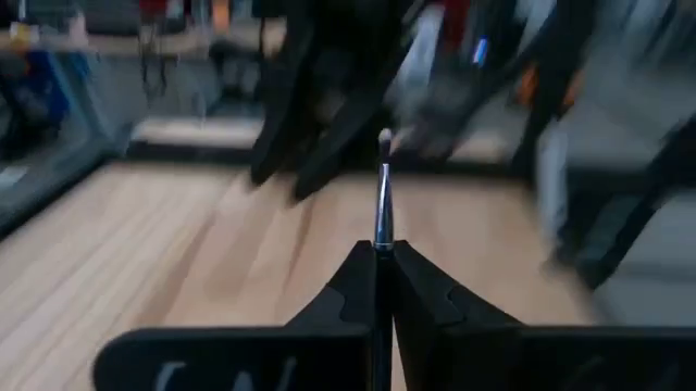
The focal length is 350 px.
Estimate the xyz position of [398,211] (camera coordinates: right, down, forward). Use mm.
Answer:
(69, 18, 509)

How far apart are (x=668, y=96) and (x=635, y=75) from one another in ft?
1.415

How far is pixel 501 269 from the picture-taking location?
416 mm

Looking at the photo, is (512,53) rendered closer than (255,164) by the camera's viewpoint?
No

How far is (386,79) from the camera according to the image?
0.692 ft

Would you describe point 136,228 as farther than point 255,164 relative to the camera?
Yes

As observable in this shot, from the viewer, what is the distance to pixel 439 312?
0.064 m

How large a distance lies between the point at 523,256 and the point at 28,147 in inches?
129.24

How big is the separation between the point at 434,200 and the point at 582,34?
0.928 ft

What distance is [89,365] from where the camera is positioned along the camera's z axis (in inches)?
12.62

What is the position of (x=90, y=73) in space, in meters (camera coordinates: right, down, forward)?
(-1.851, -0.895, 2.481)

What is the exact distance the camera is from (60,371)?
316mm

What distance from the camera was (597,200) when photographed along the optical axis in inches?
22.26

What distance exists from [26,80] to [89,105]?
0.530 metres

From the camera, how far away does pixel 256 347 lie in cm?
3.5

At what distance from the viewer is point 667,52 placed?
340.3cm

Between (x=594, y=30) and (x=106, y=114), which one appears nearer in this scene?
(x=594, y=30)

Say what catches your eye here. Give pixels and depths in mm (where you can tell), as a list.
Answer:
- thin makeup brush [383, 196]
- ferrule [383, 235]: 104 mm
